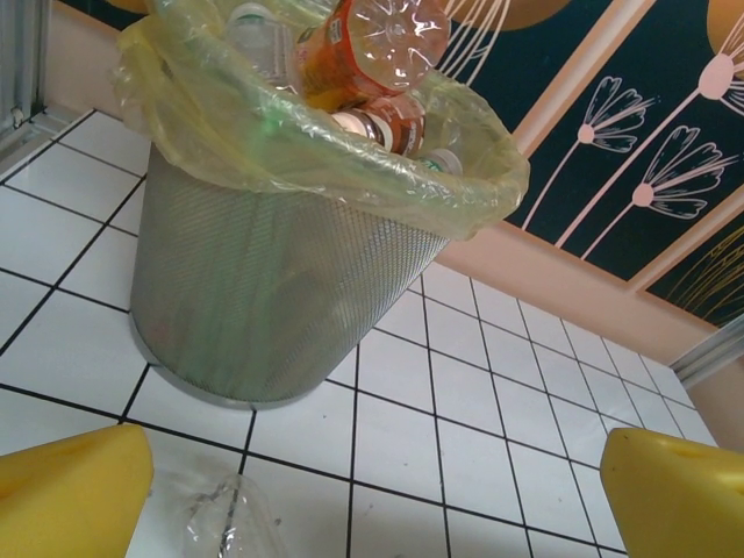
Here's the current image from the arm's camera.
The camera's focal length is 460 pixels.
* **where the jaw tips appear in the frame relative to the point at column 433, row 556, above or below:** above
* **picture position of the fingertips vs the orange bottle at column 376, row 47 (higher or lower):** lower
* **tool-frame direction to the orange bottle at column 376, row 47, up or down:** up
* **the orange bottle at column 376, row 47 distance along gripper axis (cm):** 21.9
